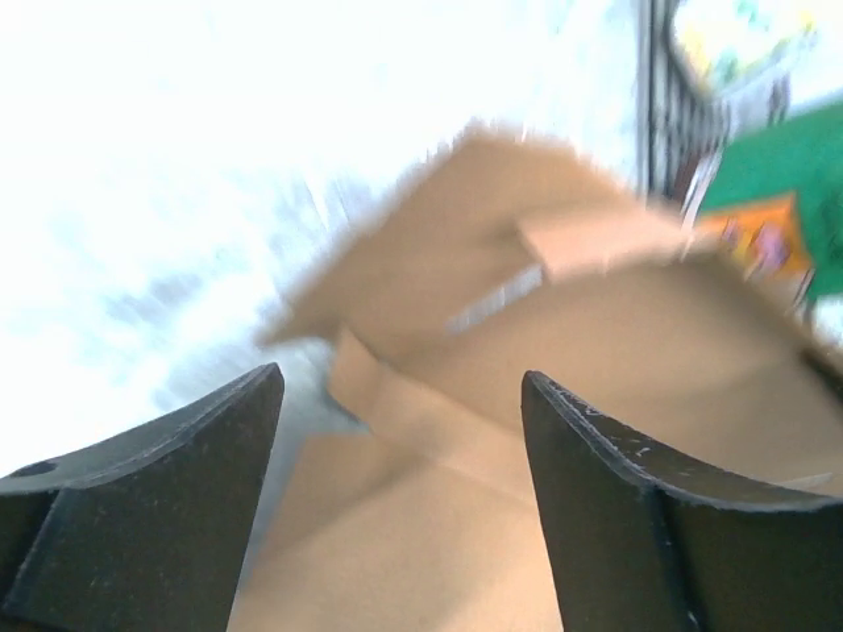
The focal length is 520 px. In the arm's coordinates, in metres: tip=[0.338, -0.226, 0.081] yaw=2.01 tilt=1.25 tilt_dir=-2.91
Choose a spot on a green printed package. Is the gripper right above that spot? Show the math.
Green printed package: at (794, 157)
Where the gripper would land: (313, 409)
Error right in the picture ≈ 0.230 m
Error up in the picture ≈ 0.146 m
Picture right, in the arm's axes = (cos(yaw), sin(yaw)) = (cos(2.01), sin(2.01)) = (-0.425, 0.905)
Picture up, in the arm's axes = (-sin(yaw), cos(yaw)) = (-0.905, -0.425)
Move = error right × picture right + error up × picture up = 0.230 × (-0.425, 0.905) + 0.146 × (-0.905, -0.425) = (-0.230, 0.146) m
Goal = tip + move = (0.338, -0.226) + (-0.230, 0.146) = (0.108, -0.080) m
Length of the move = √((-0.230)² + 0.146²) = 0.272 m
Lined up (within 0.02 m)? 0.272 ≥ 0.02, so no
